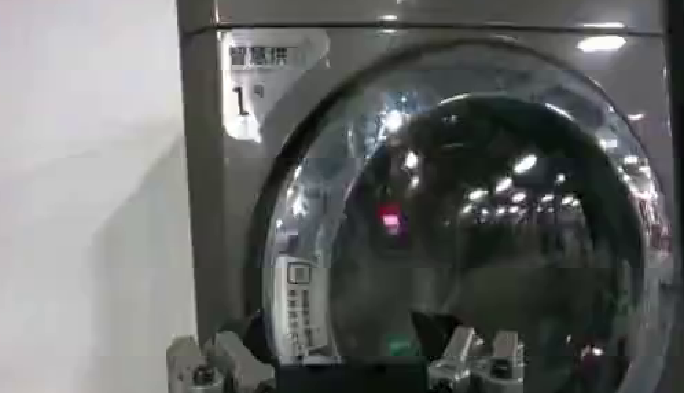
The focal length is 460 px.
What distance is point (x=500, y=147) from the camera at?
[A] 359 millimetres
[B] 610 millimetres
B
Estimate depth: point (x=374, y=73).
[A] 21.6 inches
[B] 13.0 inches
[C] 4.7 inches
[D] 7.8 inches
A
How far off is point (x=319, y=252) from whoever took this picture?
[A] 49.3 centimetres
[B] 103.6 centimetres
A
